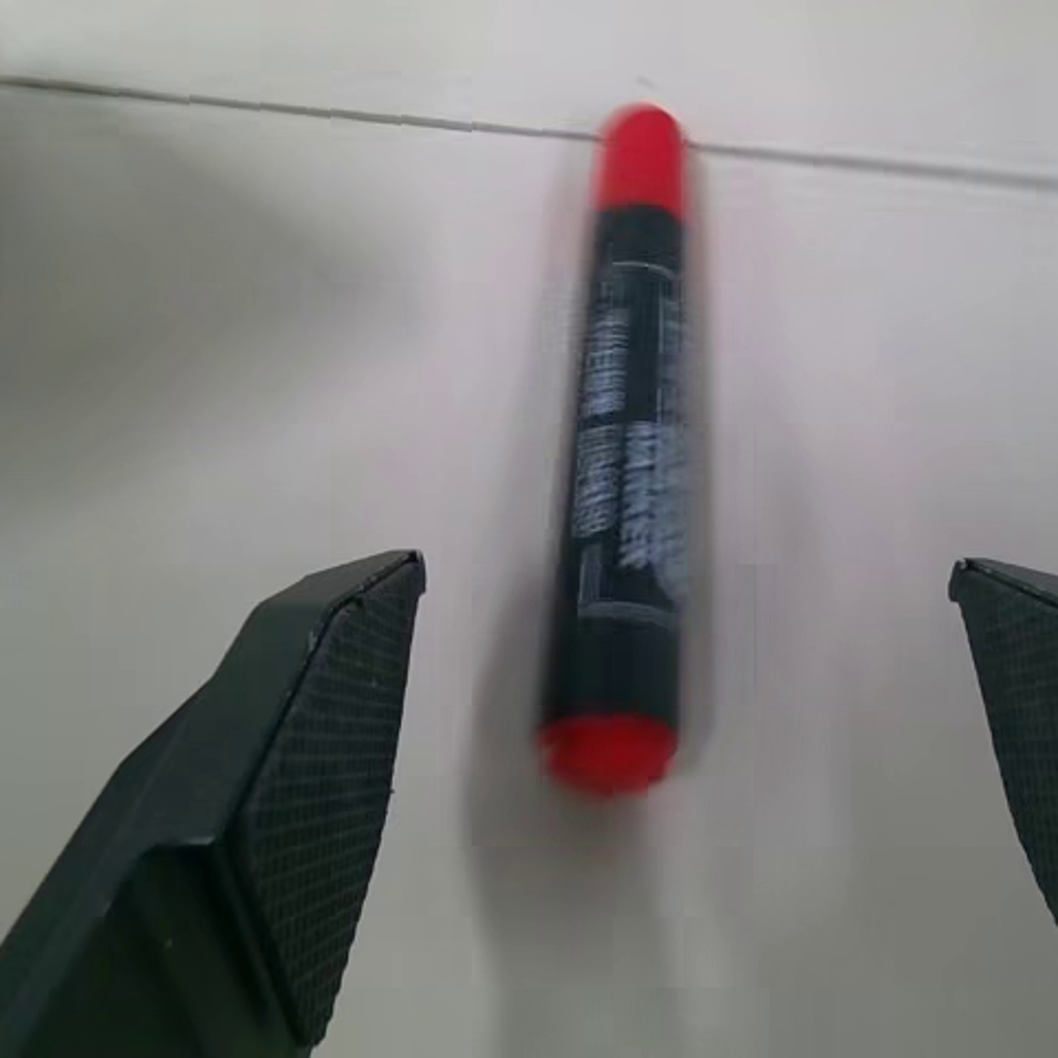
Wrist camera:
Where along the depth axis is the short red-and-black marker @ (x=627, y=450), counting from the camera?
The camera is 13.1cm from the short red-and-black marker @ (x=627, y=450).
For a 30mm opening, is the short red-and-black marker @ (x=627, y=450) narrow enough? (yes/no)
Yes
